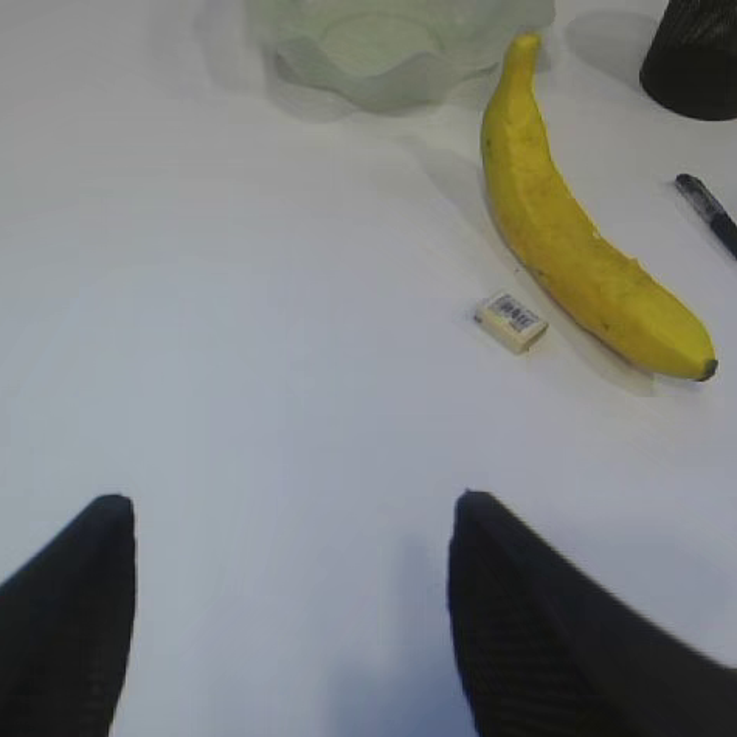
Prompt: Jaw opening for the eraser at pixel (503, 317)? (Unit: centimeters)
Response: 2 centimeters

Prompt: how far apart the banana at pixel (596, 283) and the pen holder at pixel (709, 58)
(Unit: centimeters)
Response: 21 centimeters

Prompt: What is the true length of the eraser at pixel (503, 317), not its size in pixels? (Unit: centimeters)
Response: 3 centimeters

